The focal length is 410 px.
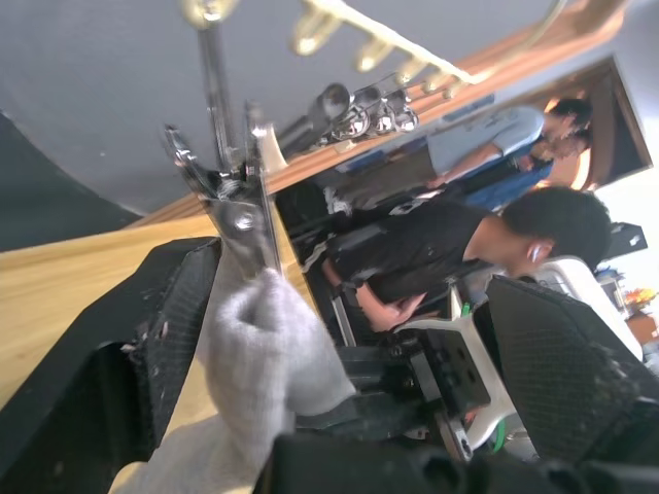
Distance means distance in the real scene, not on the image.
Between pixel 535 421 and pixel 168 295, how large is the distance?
3.06 inches

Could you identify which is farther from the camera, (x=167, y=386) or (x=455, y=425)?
(x=455, y=425)

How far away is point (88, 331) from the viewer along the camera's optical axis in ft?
0.204

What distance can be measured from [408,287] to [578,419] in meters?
0.937

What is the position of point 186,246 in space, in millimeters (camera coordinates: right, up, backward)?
(-30, 0, -87)

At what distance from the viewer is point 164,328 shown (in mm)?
68

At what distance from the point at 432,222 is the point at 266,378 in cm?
95.3

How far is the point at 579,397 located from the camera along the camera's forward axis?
0.072 metres

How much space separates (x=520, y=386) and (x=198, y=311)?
7.3 cm

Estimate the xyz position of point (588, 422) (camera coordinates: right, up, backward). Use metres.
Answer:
(0.045, -0.031, -0.070)

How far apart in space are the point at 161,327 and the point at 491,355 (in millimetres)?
139

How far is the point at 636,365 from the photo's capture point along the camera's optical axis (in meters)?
0.067

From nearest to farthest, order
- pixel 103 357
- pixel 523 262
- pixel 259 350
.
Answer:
pixel 103 357
pixel 259 350
pixel 523 262

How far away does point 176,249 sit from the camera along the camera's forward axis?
0.084 metres

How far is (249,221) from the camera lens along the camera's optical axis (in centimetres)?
9.6

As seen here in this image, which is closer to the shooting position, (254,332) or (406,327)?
(254,332)

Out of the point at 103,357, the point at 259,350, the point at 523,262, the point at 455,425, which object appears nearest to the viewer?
the point at 103,357

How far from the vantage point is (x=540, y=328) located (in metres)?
0.084

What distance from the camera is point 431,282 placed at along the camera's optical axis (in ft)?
3.236

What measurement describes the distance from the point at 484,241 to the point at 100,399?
984mm

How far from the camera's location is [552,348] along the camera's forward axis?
79 millimetres

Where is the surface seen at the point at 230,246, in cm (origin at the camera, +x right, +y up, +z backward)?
(-2.3, 0.0, -9.6)

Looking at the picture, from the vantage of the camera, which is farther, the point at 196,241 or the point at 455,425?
the point at 455,425
